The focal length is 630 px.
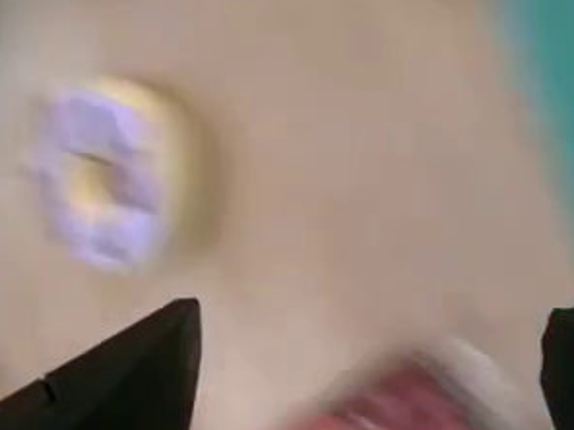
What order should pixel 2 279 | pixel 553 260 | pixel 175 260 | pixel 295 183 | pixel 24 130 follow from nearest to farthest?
1. pixel 553 260
2. pixel 295 183
3. pixel 175 260
4. pixel 24 130
5. pixel 2 279

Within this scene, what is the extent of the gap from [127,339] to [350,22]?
15.8 cm

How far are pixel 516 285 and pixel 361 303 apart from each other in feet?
0.191

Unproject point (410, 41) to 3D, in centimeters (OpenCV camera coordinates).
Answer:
(4.0, -5.7, 20.4)

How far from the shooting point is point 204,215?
269 millimetres

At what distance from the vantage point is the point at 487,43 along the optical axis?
190mm

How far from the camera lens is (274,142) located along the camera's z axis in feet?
0.794

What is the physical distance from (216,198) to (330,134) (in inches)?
2.44

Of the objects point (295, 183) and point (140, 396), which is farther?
point (295, 183)

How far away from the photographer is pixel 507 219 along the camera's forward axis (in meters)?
0.197

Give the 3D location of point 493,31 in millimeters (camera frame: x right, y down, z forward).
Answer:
(63, -56, 188)

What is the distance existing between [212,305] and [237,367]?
0.029m

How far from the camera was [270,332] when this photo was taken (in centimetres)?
26.2

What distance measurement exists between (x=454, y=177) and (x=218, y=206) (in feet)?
0.337

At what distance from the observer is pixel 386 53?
0.209 meters

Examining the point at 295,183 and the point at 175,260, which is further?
the point at 175,260

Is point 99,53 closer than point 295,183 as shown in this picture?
No

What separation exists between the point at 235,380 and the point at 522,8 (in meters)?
0.188

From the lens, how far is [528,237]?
195mm

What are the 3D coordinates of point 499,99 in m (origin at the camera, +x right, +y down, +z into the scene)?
(0.065, -0.036, 0.192)

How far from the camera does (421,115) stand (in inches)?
8.13

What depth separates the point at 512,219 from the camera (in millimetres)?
196

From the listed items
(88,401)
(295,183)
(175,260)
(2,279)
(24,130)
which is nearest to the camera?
(88,401)
